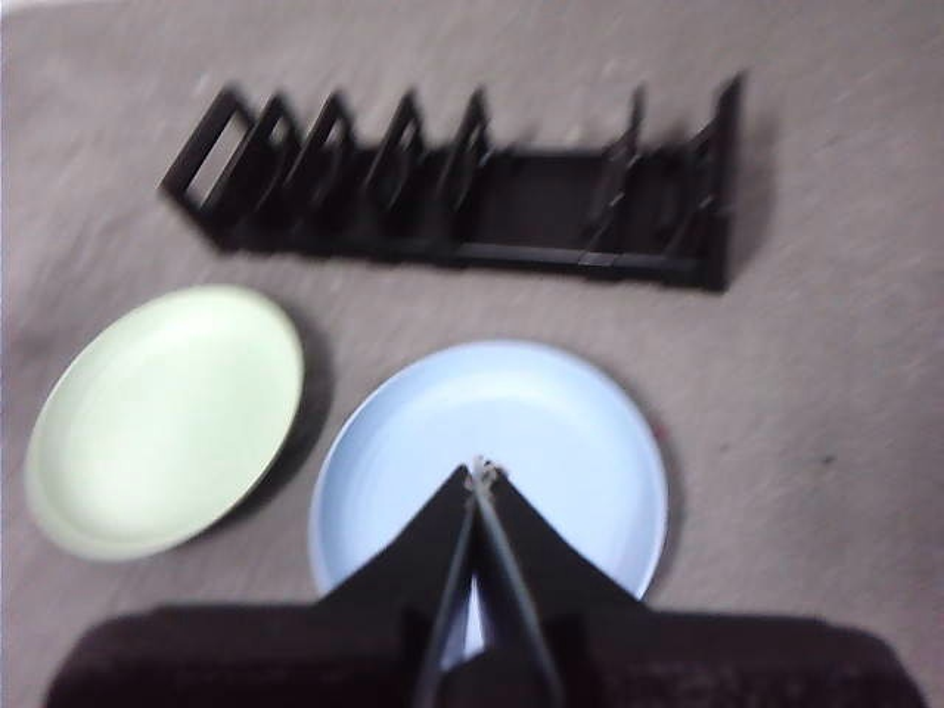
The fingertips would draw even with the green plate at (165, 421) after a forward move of thirty-one centimetres.
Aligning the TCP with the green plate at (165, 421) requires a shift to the left.
